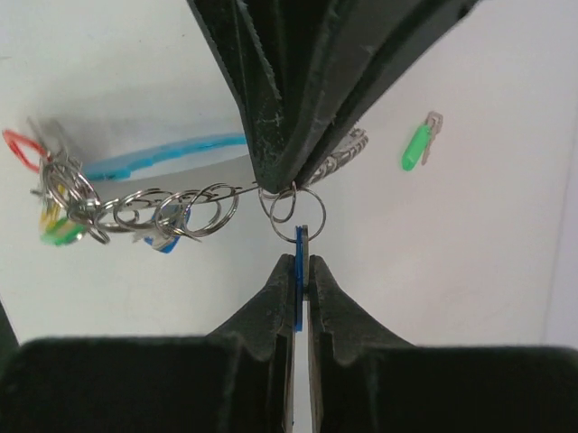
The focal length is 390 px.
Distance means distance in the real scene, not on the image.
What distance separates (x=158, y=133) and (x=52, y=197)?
71 millimetres

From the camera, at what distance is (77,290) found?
9.85 inches

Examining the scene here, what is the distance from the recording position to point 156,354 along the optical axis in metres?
0.033

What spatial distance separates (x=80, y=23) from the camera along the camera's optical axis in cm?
21.5

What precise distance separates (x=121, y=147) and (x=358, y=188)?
20.0 cm

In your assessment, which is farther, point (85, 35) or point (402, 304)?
point (402, 304)

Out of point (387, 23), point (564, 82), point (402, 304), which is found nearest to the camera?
point (387, 23)

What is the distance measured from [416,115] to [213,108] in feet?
0.670

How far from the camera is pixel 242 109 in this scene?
0.122 m

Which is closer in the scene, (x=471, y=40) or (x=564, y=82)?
(x=471, y=40)

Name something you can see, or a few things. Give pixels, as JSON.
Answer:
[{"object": "blue key", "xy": [300, 242]}]

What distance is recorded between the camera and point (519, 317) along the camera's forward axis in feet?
1.989

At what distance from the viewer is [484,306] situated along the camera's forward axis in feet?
1.757

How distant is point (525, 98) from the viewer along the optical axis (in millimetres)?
459

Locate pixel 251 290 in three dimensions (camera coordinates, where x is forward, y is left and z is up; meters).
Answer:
(0.321, 0.030, -0.061)

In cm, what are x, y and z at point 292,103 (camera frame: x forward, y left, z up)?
(10.1, -0.1, 2.9)

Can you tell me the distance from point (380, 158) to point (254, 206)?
0.133 metres

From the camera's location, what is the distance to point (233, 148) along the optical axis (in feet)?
0.919
